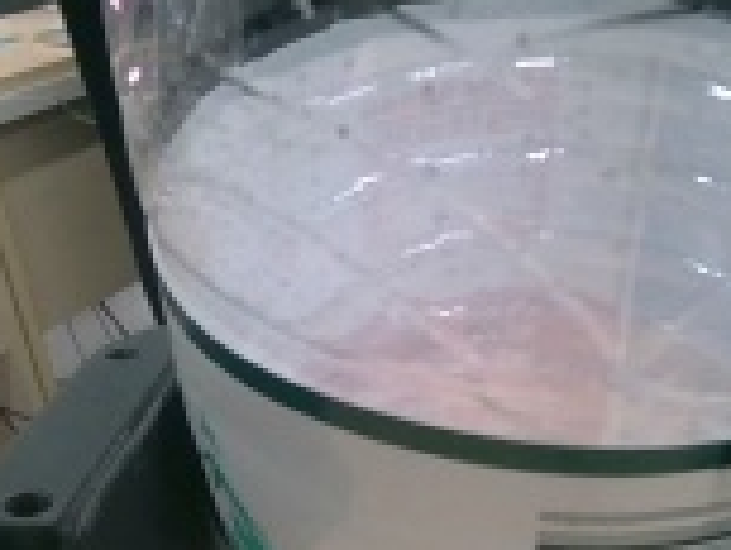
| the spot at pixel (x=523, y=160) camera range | 5.4 cm |
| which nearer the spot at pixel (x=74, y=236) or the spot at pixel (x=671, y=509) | the spot at pixel (x=671, y=509) |
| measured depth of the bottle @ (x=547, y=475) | 5.8 cm |
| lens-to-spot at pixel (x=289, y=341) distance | 6.1 cm |
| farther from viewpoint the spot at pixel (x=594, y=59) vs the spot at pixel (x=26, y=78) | the spot at pixel (x=26, y=78) |
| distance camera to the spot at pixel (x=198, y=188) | 6.3 cm |
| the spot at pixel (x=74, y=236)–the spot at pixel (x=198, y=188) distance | 176.4 cm |
